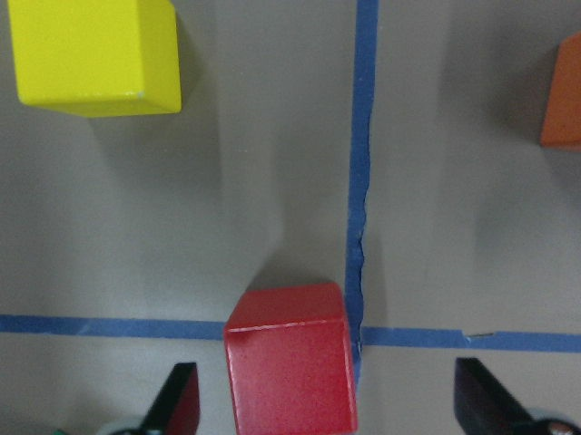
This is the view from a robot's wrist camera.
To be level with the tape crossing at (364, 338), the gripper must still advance 2.0 inches.
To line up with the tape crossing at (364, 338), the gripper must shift right.
